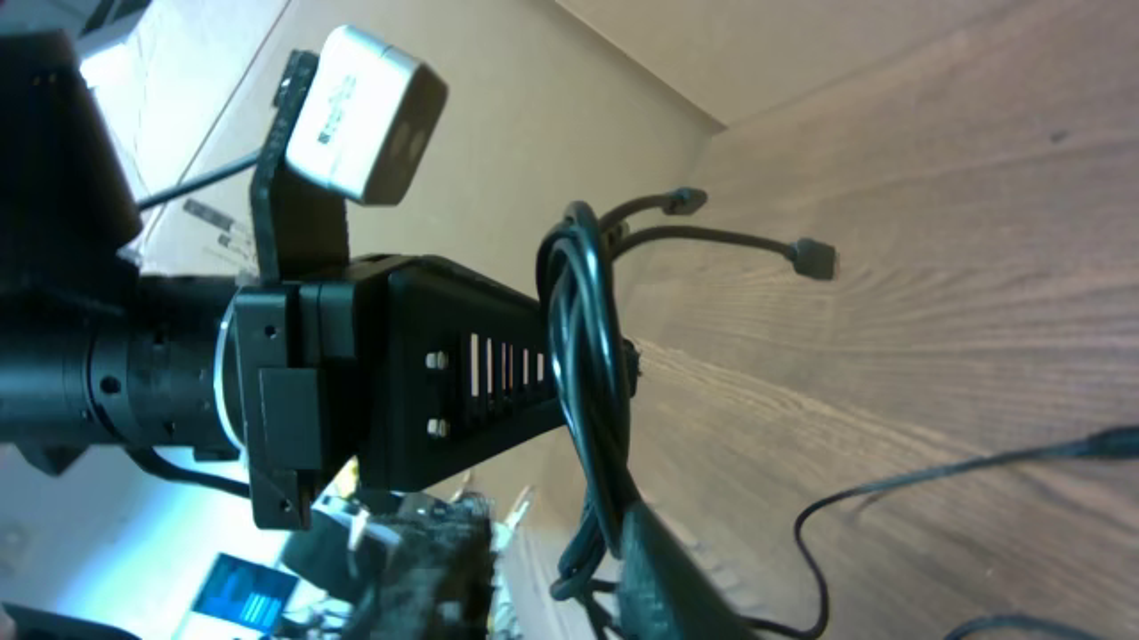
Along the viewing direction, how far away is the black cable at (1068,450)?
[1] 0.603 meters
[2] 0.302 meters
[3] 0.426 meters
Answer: [2]
